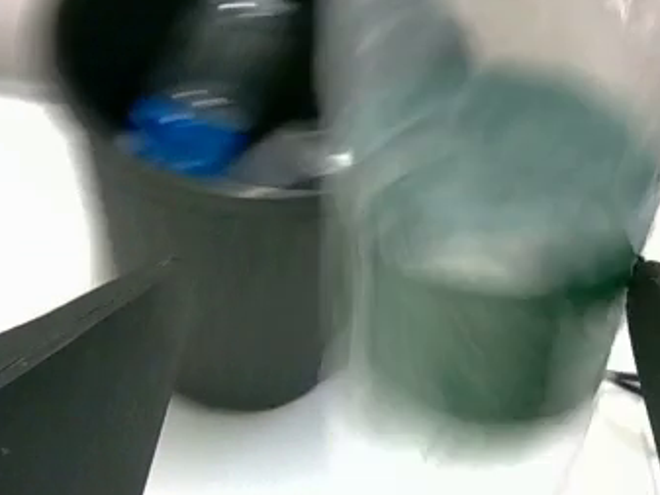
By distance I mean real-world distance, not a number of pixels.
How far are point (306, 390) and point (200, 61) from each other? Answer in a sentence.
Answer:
The distance of point (306, 390) from point (200, 61) is about 0.245 m.
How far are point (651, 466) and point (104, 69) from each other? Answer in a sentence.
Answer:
The distance of point (651, 466) from point (104, 69) is about 0.495 m.
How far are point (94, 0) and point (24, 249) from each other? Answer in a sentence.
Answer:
The distance of point (94, 0) from point (24, 249) is about 0.266 m.
